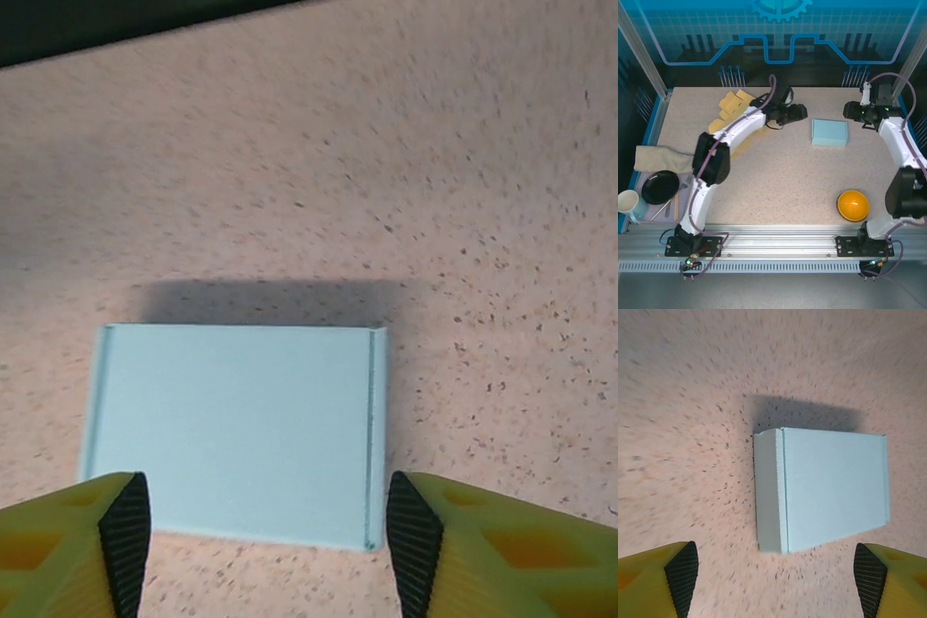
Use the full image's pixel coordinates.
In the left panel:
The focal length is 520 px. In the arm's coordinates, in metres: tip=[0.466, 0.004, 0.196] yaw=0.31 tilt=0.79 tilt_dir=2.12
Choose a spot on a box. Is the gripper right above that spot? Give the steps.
Box: at (232, 427)
Going straight down, the gripper lands at: (346, 478)
Offset right in the picture ≈ -0.053 m
Offset up in the picture ≈ 0.023 m
Picture right, in the arm's axes = (cos(yaw), sin(yaw)) = (cos(0.31), sin(0.31)) = (0.952, 0.305)
Picture up, in the arm's axes = (-sin(yaw), cos(yaw)) = (-0.305, 0.952)
Move = offset right × picture right + offset up × picture up = -0.053 × (0.952, 0.305) + 0.023 × (-0.305, 0.952) = (-0.057, 0.006) m
Goal = tip + move = (0.466, 0.004) + (-0.057, 0.006) = (0.409, 0.010) m
Distance to move = √((-0.057)² + 0.006²) = 0.057 m
Lined up (within 0.02 m)? 0.057 ≥ 0.02, so no
